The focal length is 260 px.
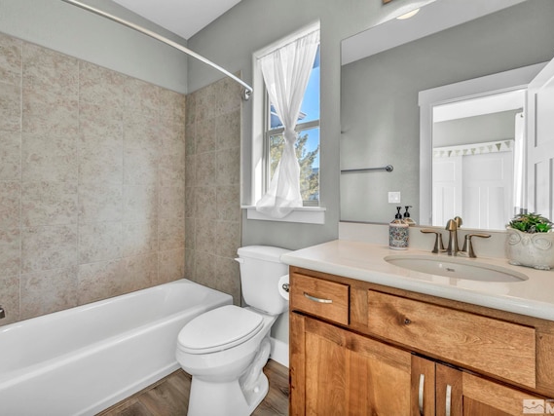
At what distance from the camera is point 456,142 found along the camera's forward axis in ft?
3.76

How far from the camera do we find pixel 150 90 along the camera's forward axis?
2.21 metres

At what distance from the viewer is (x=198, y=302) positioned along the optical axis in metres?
2.16

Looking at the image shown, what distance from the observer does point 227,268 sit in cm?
211

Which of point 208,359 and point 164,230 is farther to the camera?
point 164,230

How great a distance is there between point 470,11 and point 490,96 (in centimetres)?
39

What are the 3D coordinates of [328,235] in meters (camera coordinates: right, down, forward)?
(0.30, 0.16, 1.56)

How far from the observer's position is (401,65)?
129cm

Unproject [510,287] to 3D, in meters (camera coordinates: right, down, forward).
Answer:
(0.60, 0.21, 0.69)

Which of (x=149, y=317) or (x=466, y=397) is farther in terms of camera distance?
(x=149, y=317)

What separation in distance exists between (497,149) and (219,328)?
4.83ft

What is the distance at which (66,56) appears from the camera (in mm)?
1751

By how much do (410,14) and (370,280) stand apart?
1.28 m

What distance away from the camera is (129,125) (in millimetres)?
2070

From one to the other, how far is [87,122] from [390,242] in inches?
84.3

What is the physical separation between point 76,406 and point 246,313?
36.0 inches

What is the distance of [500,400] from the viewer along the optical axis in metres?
0.64

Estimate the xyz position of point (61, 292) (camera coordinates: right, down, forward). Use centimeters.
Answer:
(-148, 58, 176)

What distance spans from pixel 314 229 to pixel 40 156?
71.7 inches

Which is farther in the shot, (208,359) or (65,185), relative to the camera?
(65,185)

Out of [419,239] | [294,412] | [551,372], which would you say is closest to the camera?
[551,372]

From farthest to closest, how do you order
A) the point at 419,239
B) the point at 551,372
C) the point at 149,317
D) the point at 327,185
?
the point at 149,317 > the point at 327,185 > the point at 419,239 > the point at 551,372

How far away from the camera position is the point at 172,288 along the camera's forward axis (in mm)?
2197
